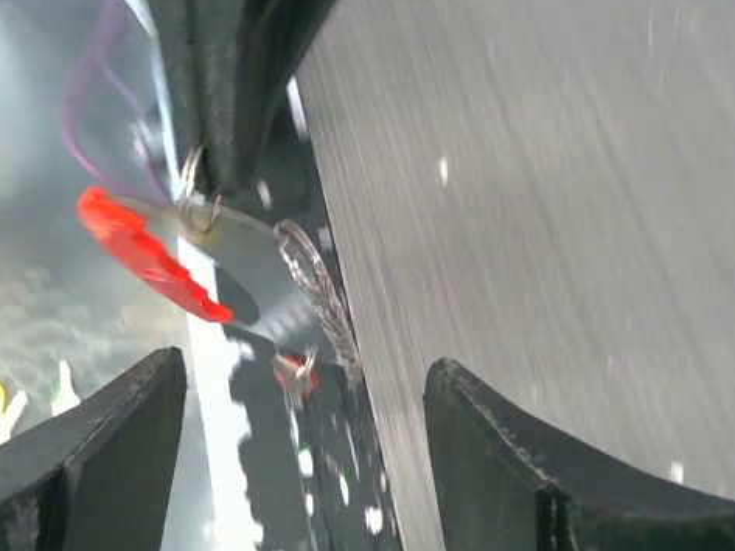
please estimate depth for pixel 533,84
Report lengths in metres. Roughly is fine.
0.57

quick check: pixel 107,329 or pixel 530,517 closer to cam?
pixel 530,517

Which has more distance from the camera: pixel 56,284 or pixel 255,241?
pixel 56,284

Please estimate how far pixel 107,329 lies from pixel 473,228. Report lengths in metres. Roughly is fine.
0.31

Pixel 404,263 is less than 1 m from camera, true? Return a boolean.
true

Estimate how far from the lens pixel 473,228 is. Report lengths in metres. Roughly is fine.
0.53

